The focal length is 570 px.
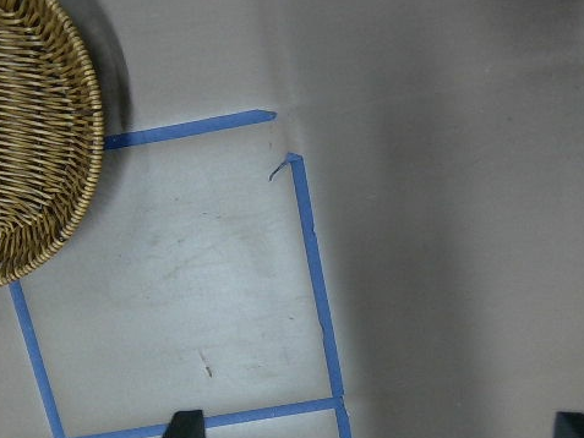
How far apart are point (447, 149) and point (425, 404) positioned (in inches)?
8.24

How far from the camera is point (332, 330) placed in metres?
0.456

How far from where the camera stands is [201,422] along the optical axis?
0.139m

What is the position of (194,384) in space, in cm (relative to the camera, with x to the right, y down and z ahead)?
(-8.1, 13.7, 47.4)

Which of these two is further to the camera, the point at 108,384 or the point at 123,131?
the point at 108,384

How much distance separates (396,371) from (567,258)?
0.162 metres

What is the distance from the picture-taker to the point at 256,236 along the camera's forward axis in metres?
0.446

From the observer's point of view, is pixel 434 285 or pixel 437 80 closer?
pixel 437 80

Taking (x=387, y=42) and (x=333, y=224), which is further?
(x=333, y=224)

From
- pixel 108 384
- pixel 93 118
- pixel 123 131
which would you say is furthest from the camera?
pixel 108 384

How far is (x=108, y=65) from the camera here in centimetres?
42.7

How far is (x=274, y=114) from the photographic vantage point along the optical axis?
42.6 cm

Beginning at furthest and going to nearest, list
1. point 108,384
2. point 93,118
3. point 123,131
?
point 108,384 > point 123,131 > point 93,118

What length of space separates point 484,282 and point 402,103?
153mm

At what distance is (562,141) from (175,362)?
34.8cm

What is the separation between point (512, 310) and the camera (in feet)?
1.453

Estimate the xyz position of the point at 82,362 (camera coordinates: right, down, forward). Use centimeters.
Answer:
(-17.1, 11.8, 47.7)

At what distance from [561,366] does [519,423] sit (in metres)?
0.060

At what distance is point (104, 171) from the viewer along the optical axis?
443 millimetres

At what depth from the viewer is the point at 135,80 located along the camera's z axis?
42.8 cm

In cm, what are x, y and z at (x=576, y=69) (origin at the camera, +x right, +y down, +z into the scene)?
(20.5, -10.8, 40.4)

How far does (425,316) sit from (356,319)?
55mm

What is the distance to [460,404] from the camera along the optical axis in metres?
0.461
